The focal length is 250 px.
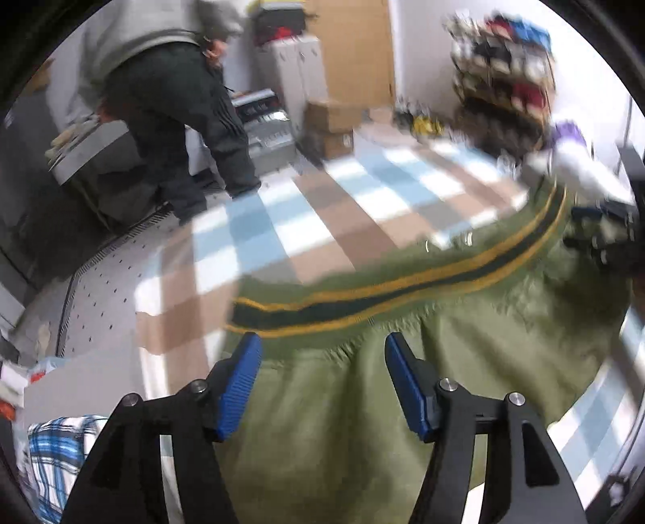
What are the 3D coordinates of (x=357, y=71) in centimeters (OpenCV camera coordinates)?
(27.3, -157.2, 146.8)

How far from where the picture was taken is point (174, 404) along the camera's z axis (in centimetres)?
6.3

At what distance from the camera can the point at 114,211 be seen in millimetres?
1085

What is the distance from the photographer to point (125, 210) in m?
1.142

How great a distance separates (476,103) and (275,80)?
3.745ft

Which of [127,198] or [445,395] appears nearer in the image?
[445,395]

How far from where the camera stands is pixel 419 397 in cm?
7.0

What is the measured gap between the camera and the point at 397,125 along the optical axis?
1490 mm

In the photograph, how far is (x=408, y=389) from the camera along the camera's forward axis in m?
0.079

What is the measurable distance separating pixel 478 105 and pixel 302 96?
101.7cm

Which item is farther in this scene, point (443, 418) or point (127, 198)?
point (127, 198)

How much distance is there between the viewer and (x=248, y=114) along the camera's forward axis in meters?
1.032

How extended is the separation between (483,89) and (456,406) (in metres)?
1.569

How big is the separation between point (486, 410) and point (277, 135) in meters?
1.347

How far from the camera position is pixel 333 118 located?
1.072 m

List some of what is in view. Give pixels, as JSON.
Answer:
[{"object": "olive-green garment", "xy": [368, 416]}]

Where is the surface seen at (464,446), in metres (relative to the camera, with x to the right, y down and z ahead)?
(0.036, 0.044, 0.047)
